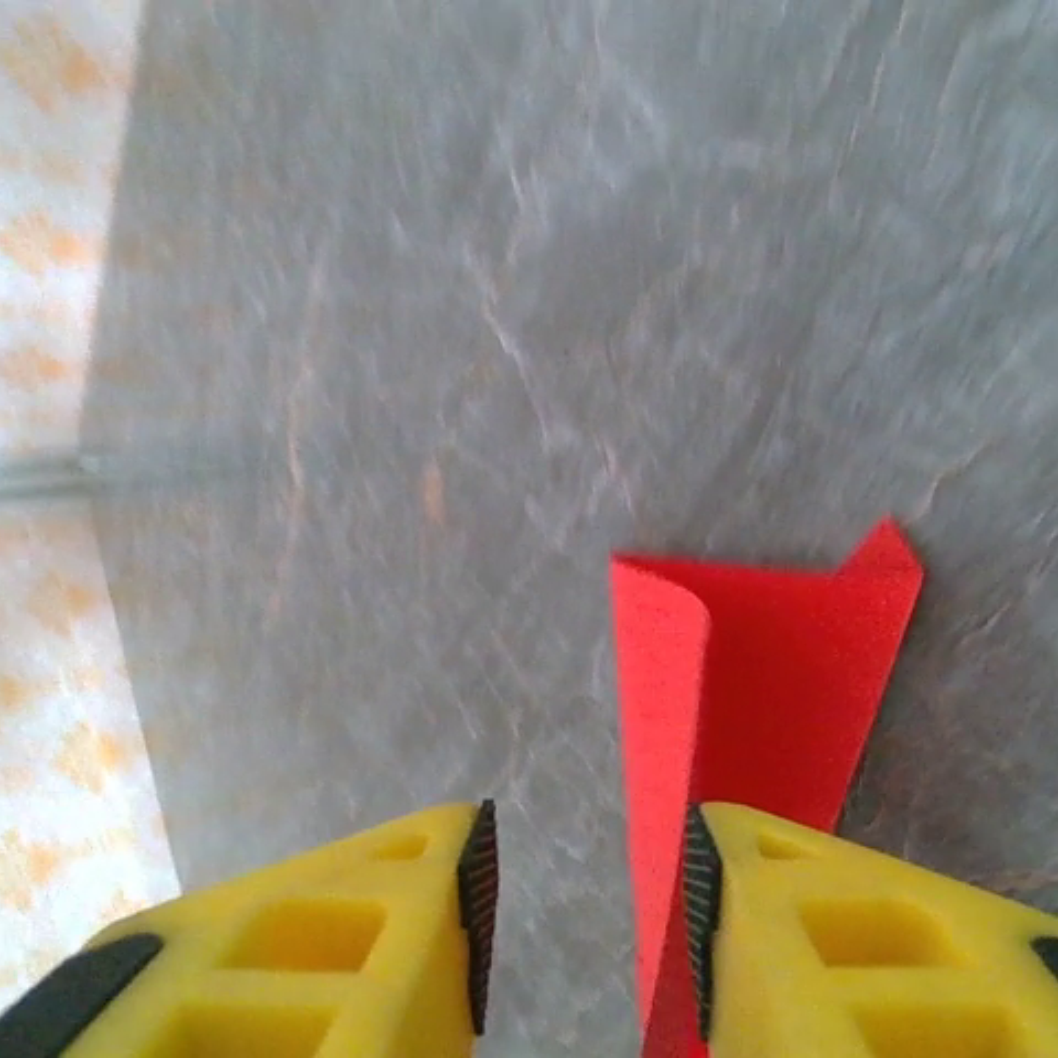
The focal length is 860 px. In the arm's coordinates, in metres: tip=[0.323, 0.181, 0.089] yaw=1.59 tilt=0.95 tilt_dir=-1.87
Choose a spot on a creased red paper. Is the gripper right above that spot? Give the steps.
Creased red paper: pixel (750, 671)
Where the gripper would land: (961, 687)
Offset right in the image ~ -0.032 m
Offset up in the image ~ -0.003 m
Image right, in the arm's axes = (cos(yaw), sin(yaw)) = (cos(1.59), sin(1.59)) = (-0.019, 1.000)
Image up, in the arm's axes = (-sin(yaw), cos(yaw)) = (-1.000, -0.019)
Move = offset right * image right + offset up * image up = -0.032 * (-0.019, 1.000) + (-0.003) * (-1.000, -0.019) = (0.004, -0.032) m
Goal = tip + move = (0.323, 0.181) + (0.004, -0.032) = (0.327, 0.149) m
Distance to move = sqrt(0.004**2 + (-0.032)**2) = 0.032 m
Lined up (within 0.02 m)? 0.032 >= 0.02, so no
